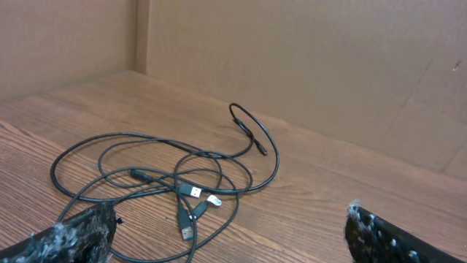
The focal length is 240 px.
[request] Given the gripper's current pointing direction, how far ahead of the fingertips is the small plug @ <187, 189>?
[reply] About 7.5 inches
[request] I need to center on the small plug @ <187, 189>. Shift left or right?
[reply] Left
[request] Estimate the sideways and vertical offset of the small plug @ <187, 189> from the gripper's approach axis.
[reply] Left by 2.6 inches / down by 5.7 inches
